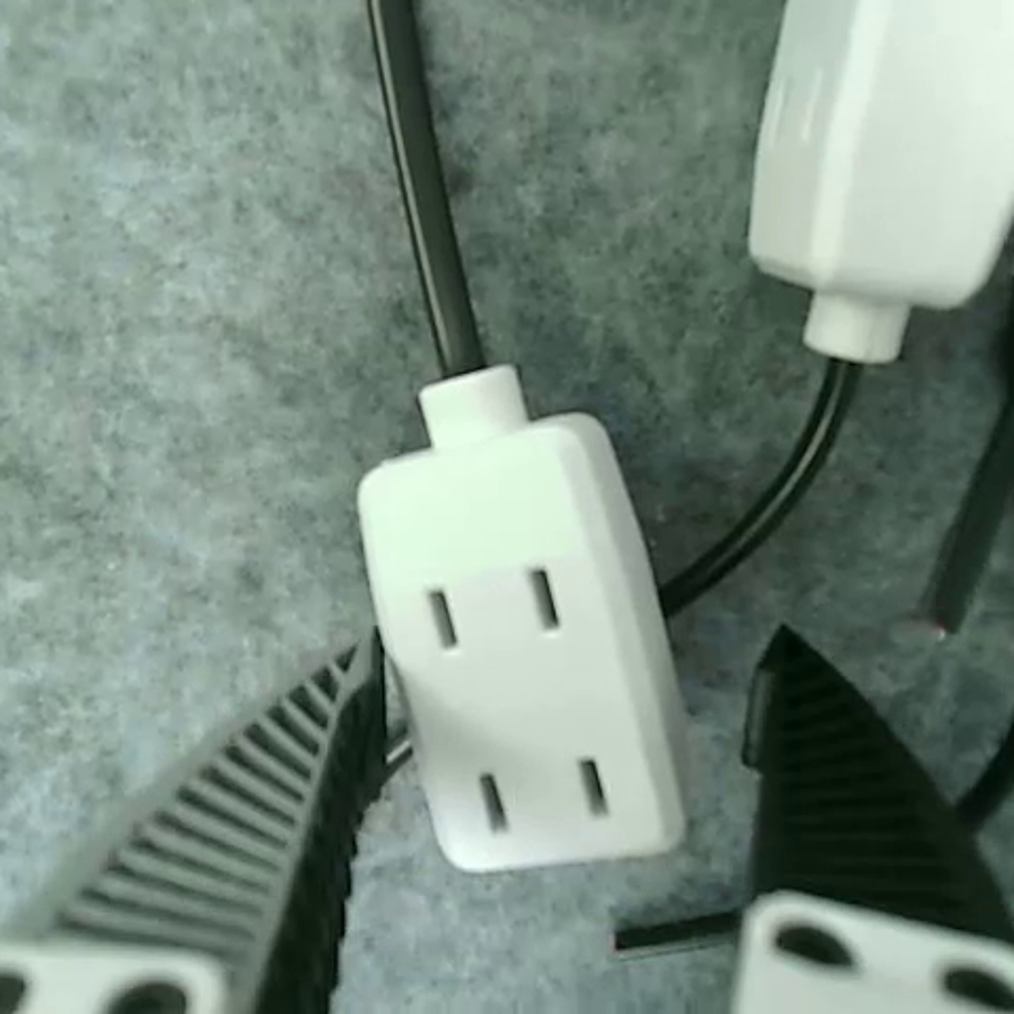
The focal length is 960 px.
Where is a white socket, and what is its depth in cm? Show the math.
Pixel: (529, 700)
Edges: (460, 378), (580, 860)
Size in pixels = sqrt((580 - 460)**2 + (860 - 378)**2) = 497 px
Physical size ~ 5.0 cm
Distance from the camera = focal length * physical size / size in pixels = 960 * 5.0 / 497 = 9.7 cm
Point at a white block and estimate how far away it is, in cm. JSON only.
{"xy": [898, 148], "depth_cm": 8.3}
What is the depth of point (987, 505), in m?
0.10
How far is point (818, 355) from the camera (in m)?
0.11
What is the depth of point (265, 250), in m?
0.11
